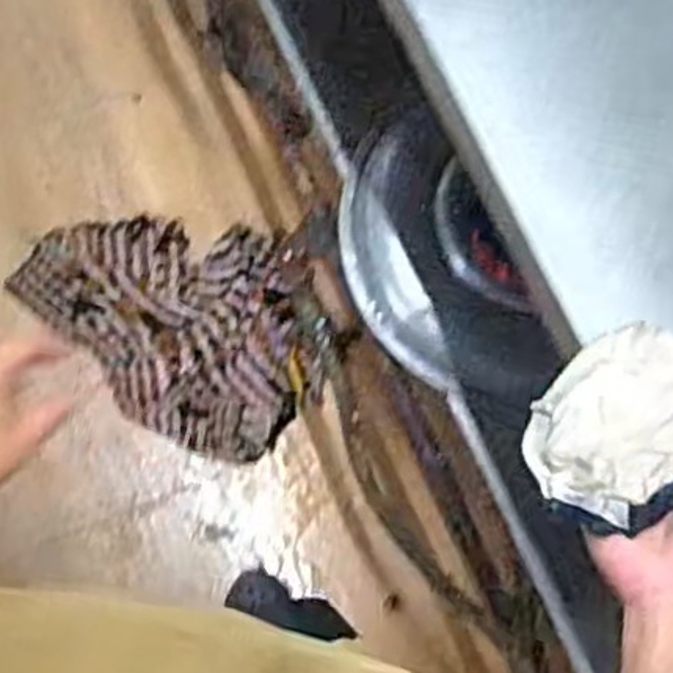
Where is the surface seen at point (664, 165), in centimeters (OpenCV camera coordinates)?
(22.7, -12.1, 74.2)

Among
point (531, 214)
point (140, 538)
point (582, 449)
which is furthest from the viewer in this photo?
point (140, 538)

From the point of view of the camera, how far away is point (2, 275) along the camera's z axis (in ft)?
4.813

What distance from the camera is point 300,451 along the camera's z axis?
4.790 feet

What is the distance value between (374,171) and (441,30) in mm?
387

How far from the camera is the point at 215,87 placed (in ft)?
5.089

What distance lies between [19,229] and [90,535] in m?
0.479

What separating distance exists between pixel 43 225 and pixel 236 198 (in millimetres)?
302

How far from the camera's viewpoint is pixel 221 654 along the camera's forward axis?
30.3 cm

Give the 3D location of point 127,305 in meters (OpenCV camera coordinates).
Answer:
(-0.312, -0.047, 1.455)

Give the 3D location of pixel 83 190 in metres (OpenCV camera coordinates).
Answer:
(-0.391, -0.227, 1.499)

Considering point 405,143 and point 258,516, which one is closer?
point 405,143

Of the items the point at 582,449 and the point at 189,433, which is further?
the point at 189,433

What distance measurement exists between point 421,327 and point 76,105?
76.8 cm

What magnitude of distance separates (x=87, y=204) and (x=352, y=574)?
26.81 inches

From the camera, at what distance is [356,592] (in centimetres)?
145.9

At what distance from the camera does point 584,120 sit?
74.1cm

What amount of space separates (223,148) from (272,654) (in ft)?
4.366

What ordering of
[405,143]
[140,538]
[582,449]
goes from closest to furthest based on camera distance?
1. [582,449]
2. [405,143]
3. [140,538]

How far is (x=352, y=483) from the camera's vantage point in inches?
57.48

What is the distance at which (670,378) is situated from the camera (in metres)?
0.577

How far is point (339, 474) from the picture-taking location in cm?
146.6
